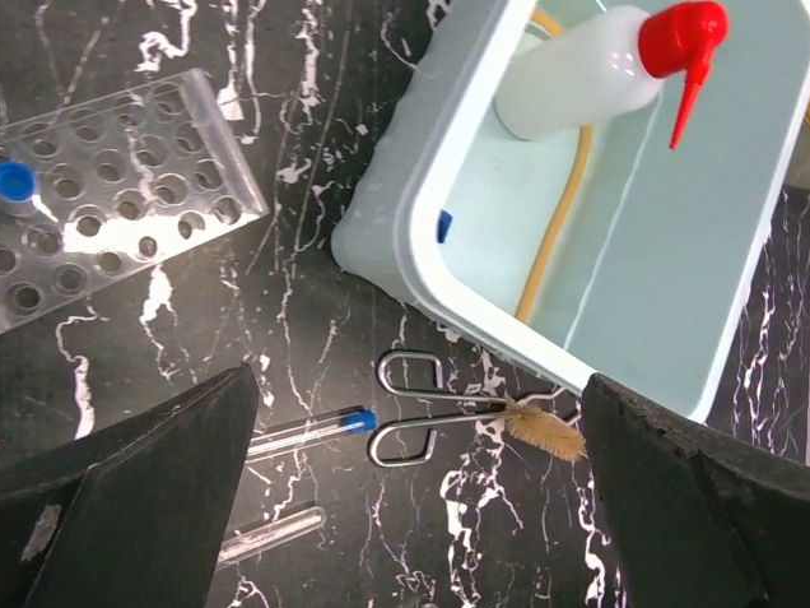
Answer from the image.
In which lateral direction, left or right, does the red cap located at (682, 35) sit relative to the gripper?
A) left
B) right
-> B)
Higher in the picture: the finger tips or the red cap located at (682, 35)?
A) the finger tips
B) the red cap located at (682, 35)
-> B)
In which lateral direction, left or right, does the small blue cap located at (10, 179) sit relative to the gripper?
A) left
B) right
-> A)
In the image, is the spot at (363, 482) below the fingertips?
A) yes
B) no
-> A)
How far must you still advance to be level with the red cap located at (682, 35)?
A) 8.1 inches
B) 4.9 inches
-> A)
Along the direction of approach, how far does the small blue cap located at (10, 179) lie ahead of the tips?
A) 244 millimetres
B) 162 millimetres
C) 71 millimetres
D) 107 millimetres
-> C)
